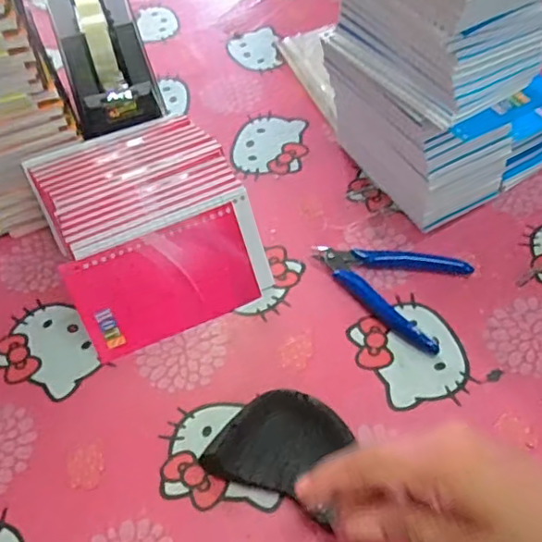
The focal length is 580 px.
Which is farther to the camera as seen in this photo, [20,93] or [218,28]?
[218,28]

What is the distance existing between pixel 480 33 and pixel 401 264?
0.18 m

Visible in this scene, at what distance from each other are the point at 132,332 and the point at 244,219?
11.8 cm

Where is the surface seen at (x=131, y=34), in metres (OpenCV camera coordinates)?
(-0.127, -0.216, 0.530)

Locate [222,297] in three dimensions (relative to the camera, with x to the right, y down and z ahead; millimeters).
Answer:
(-37, 20, 443)

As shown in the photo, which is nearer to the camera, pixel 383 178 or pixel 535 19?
pixel 535 19

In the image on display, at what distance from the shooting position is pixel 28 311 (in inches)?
17.93

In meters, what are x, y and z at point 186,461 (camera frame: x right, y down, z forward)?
(-0.056, 0.126, 0.381)

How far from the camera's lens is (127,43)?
52.7 cm

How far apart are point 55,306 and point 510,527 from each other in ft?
1.17

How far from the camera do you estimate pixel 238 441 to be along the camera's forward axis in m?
0.36

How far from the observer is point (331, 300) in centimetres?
44.9

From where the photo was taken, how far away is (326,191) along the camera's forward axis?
51.9 centimetres

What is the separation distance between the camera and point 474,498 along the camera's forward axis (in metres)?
0.25

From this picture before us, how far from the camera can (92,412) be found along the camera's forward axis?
40.6 centimetres

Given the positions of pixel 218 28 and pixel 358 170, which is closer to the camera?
pixel 358 170

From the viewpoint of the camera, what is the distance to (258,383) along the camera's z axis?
0.41m

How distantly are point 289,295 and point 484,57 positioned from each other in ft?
0.71

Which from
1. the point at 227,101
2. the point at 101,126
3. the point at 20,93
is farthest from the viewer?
the point at 227,101

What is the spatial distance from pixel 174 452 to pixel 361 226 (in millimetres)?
240

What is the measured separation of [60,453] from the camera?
38.8 cm

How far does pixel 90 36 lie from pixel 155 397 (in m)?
0.31

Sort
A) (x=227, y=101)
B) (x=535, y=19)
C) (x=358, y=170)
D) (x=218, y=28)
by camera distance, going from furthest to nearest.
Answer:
(x=218, y=28) > (x=227, y=101) > (x=358, y=170) > (x=535, y=19)
